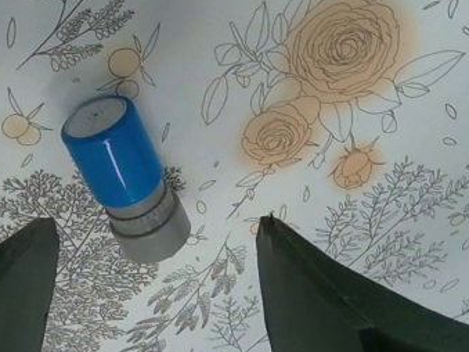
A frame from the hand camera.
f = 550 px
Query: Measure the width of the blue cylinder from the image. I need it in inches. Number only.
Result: 1.0
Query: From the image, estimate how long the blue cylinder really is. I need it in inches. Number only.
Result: 1.5
